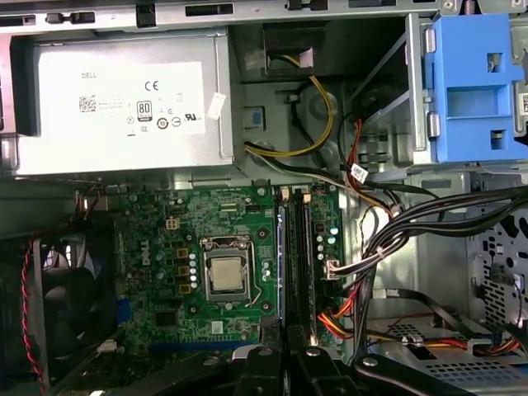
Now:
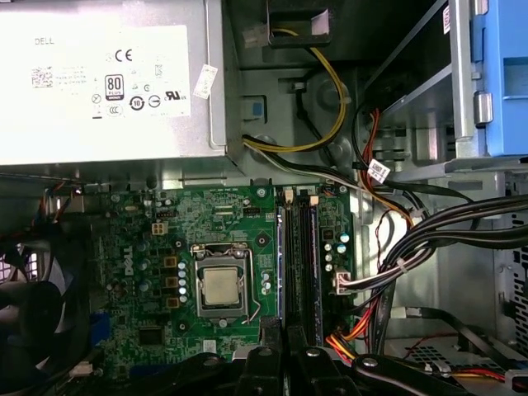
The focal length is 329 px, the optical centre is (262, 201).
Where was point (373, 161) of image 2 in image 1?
[354, 165]
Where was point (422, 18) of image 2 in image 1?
[391, 49]
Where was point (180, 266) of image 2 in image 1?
[191, 256]
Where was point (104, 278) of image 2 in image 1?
[124, 268]
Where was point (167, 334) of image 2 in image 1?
[179, 316]
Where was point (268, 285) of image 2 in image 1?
[268, 272]
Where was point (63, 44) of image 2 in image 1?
[103, 77]
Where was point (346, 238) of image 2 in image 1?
[336, 230]
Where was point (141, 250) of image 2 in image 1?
[156, 243]
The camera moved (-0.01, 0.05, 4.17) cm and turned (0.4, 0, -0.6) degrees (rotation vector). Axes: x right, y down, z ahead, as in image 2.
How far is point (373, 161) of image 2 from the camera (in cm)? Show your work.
In image 1: (354, 165)
Lens distortion: small
Corrected for the turn = (354, 165) rotated by (-0.4, 0, 0.6) degrees = (354, 168)
Parallax in x = 354 - 373 = -19 px
Pixels from centre = 354 - 262 = 92 px
Depth = (focal length * move right - pixels from centre * move ahead) / parallax = (329 * (-0.01) - 92 * 4.17) / (-19) = (-3.29 - 383.64) / (-19) = -386.93 / (-19) = 20.4 cm
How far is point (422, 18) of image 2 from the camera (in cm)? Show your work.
In image 1: (391, 49)
Lens distortion: small
Corrected for the turn = (391, 49) rotated by (-0.4, 0, 0.6) degrees = (392, 53)
Parallax in y = 53 - 18 = 35 px
Pixels from centre = 53 - 201 = -148 px
Depth = (focal length * move down - pixels from centre * move ahead) / parallax = (329 * 0.05 - (-148) * 4.17) / 35 = (16.45 - (-617.16)) / 35 = 633.61 / 35 = 18.1 cm
